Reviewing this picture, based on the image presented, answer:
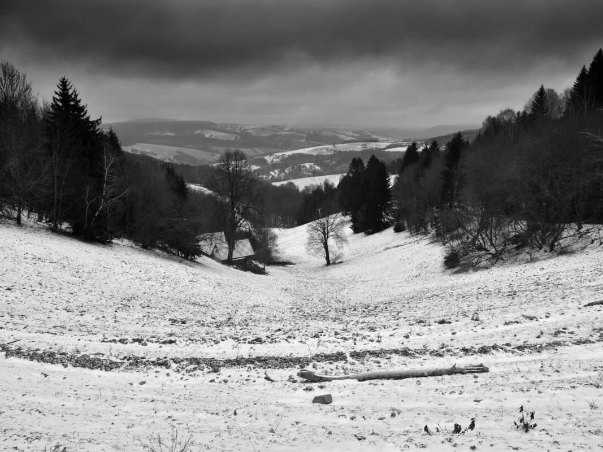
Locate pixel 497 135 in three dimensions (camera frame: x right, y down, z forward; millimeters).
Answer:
(35233, -16181, 65399)

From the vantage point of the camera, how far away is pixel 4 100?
46.0 metres

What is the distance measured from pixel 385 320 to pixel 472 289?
8.13 m

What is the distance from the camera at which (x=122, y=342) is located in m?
12.5

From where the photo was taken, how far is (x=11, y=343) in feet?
36.5

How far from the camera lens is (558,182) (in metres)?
27.2

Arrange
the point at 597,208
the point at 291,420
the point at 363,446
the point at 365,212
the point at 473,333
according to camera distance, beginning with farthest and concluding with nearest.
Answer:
the point at 365,212 → the point at 597,208 → the point at 473,333 → the point at 291,420 → the point at 363,446

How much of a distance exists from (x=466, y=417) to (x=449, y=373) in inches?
105

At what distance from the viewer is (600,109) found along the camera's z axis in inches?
1218

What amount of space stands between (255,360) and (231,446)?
488 cm

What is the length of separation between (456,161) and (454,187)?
5.41 m

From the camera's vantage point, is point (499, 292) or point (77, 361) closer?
point (77, 361)

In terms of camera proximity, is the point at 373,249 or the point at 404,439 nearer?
the point at 404,439

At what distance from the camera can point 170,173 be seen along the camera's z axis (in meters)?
60.5

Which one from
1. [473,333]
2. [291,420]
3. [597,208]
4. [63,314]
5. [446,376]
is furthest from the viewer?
[597,208]

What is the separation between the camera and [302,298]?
28323mm

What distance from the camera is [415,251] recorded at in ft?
140

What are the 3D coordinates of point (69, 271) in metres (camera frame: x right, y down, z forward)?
(-13.00, 2.56, 21.19)

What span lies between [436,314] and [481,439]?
11.5 m

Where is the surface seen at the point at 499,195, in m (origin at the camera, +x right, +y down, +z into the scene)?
(17.58, -2.68, 32.26)

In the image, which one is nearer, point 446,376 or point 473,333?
point 446,376

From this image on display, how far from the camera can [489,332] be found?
12.5 m

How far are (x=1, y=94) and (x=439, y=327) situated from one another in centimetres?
5701
